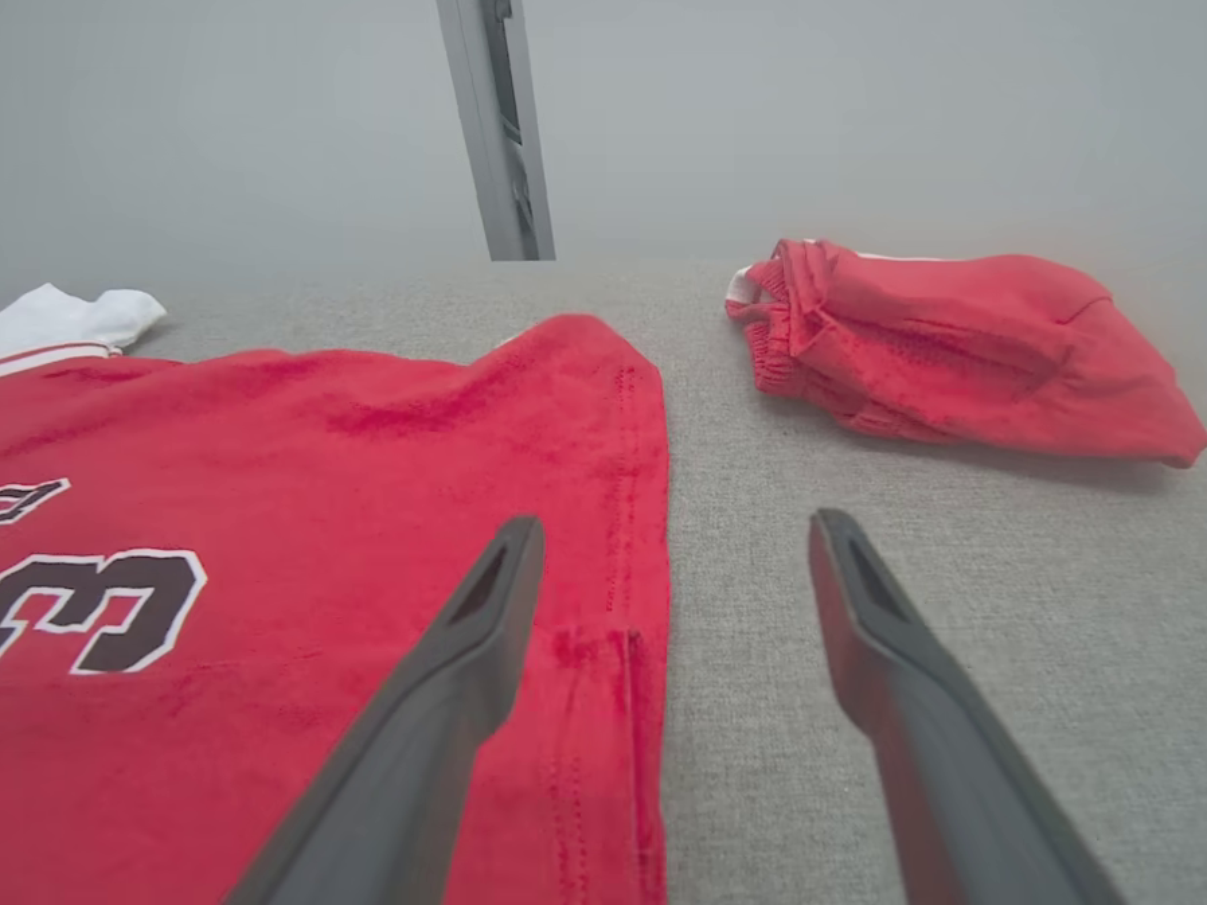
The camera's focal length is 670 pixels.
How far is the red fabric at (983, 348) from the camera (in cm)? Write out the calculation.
Physical size ~ 15.6 cm
Edges: (745, 324), (1170, 368)
Size in the image = sqrt((1170 - 745)**2 + (368 - 324)**2) = 427 px
Distance = focal length * physical size / size in the image = 670 * 15.6 / 427 = 24.5 cm
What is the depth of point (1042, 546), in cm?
21.5
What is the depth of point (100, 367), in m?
0.275
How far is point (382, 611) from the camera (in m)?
0.188
